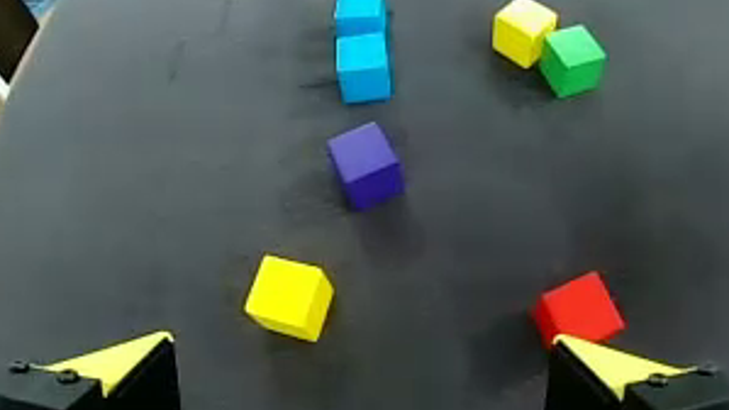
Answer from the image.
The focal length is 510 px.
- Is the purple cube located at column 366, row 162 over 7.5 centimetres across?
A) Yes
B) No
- B)
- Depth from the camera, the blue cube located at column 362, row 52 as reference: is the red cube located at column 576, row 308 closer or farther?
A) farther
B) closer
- B)
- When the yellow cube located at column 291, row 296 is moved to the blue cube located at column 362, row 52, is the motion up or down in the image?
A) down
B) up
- B)
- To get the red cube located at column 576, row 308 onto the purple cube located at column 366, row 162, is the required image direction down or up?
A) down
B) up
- B)
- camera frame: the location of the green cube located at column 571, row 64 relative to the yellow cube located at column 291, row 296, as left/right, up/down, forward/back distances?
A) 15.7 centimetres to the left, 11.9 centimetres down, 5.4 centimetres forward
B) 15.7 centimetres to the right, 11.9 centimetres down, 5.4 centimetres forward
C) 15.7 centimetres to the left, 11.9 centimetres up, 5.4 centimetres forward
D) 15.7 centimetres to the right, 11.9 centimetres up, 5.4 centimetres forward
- D)
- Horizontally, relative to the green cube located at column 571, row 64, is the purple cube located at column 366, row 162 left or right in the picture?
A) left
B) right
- A)
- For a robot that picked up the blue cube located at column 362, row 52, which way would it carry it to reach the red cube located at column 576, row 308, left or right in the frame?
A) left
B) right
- B)
